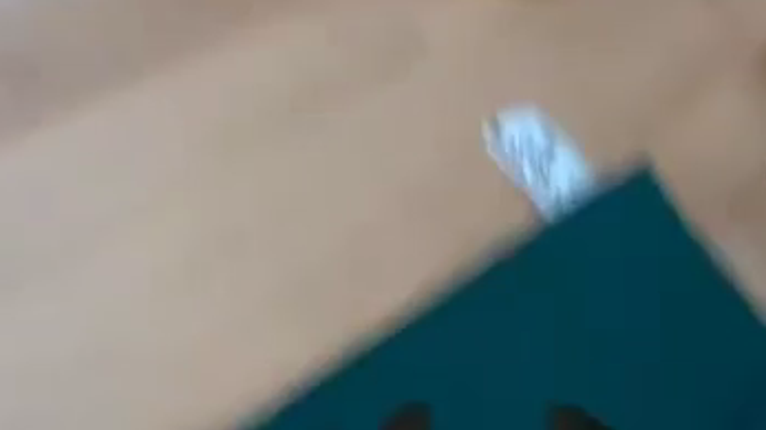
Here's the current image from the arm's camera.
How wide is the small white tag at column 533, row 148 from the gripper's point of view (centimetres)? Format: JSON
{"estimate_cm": 5.3}
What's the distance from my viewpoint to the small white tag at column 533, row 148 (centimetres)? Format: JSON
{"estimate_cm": 31.4}
